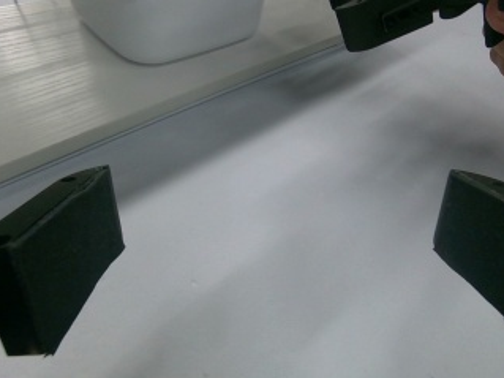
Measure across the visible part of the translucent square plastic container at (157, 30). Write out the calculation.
Real span: about 11.0 cm
Opposite edges: (94, 31), (253, 31)
Span in pixels = 253 - 94 = 159 px
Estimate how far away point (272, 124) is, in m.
0.230
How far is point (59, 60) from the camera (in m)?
0.214
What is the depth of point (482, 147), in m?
0.247
